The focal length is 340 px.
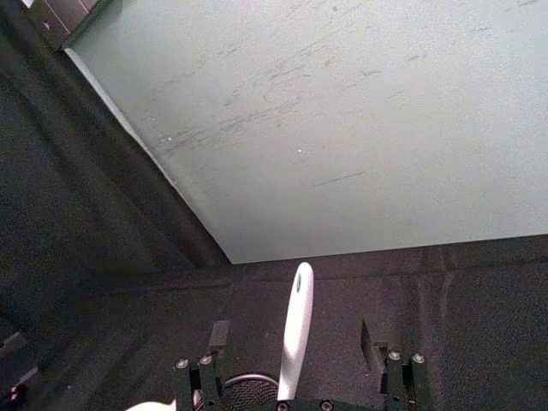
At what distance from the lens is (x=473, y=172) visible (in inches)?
24.72

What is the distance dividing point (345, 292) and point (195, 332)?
0.719 feet

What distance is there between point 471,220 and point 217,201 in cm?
62.6

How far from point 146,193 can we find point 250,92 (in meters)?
0.433

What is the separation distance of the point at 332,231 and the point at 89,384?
58.8cm

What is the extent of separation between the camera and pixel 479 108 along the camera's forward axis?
55.9cm

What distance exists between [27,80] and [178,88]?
35.9cm

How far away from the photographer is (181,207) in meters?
0.967

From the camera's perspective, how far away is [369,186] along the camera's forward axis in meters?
0.729

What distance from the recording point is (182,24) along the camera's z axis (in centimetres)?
66.2

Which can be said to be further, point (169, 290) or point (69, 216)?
point (69, 216)

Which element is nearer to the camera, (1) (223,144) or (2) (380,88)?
(2) (380,88)

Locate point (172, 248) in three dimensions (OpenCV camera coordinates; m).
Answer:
(-0.305, 0.128, 1.017)

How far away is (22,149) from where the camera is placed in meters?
0.784

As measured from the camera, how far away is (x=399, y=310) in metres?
0.324

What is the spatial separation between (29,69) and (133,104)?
0.758 feet

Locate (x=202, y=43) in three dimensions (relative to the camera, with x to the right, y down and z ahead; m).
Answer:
(-0.142, -0.326, 0.670)

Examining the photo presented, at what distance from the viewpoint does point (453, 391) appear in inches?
9.74

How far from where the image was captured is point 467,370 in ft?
0.831

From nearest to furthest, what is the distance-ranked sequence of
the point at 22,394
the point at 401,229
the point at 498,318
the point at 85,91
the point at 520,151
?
the point at 498,318 → the point at 22,394 → the point at 520,151 → the point at 401,229 → the point at 85,91

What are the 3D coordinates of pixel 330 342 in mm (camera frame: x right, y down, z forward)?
(58, 137, 337)

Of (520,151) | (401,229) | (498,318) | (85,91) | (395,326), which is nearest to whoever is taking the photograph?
(498,318)

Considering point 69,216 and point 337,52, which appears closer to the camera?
point 337,52
